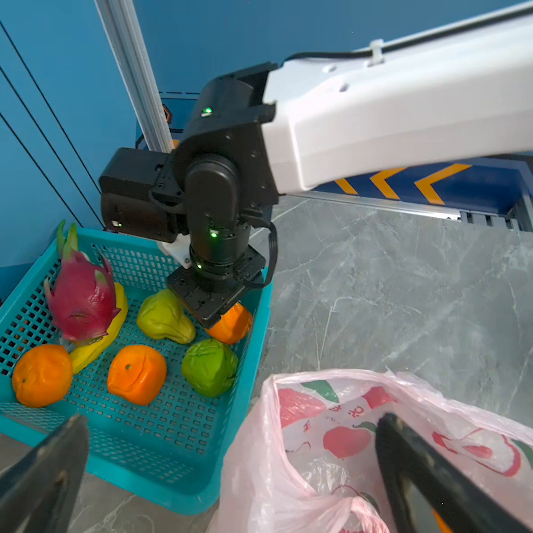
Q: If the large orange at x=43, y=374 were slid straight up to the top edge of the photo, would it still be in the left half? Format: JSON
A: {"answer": "yes"}
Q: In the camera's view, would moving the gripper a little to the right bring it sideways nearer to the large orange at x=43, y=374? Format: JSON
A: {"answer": "no"}
